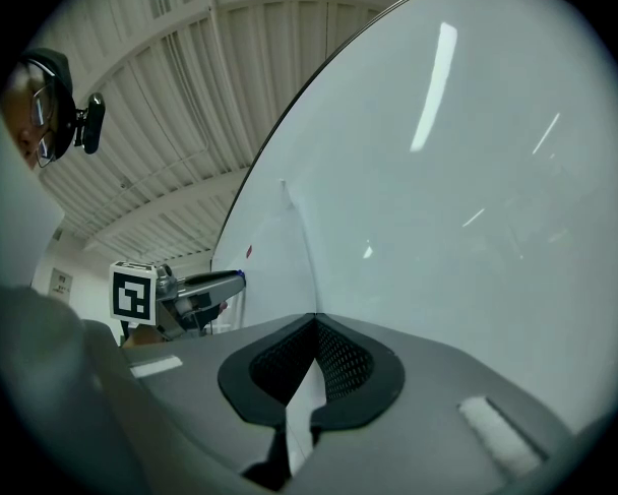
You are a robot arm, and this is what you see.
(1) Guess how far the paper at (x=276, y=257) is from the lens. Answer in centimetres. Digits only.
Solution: 16.5
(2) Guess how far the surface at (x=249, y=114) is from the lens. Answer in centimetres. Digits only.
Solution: 100.0
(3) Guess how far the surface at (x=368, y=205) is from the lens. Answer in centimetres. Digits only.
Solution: 9.2
